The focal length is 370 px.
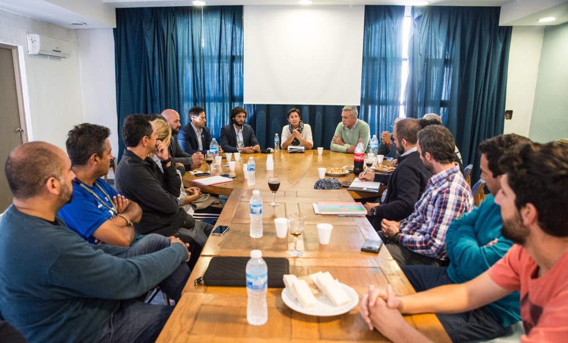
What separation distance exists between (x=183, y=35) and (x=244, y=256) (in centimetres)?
475

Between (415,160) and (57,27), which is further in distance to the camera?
(57,27)

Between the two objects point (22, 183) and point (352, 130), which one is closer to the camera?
point (22, 183)

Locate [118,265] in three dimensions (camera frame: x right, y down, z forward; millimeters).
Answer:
(-601, 342, 1338)

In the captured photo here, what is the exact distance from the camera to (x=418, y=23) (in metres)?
5.27

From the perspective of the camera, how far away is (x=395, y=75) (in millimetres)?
5410

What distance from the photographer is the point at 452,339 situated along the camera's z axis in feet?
4.61

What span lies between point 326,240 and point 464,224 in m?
0.67

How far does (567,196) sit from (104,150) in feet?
6.31

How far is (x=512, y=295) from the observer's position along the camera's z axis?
4.54 ft

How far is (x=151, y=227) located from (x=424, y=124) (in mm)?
2392

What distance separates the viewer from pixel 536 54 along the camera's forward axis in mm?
5375

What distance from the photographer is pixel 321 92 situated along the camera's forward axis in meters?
5.52

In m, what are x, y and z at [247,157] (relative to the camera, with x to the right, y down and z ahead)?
(-0.42, -0.16, 4.18)

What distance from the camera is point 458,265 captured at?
1587mm

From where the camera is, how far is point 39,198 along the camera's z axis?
4.12ft

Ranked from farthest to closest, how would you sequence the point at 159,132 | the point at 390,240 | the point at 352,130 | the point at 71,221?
the point at 352,130 → the point at 159,132 → the point at 390,240 → the point at 71,221

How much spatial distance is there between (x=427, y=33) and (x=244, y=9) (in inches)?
104

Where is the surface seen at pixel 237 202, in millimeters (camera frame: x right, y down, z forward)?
(-291, 195, 2326)

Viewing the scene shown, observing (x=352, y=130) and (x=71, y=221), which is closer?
(x=71, y=221)

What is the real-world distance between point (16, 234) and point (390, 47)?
5196mm

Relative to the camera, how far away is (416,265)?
6.26 feet

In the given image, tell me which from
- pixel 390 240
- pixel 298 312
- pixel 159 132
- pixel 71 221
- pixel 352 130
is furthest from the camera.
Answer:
pixel 352 130
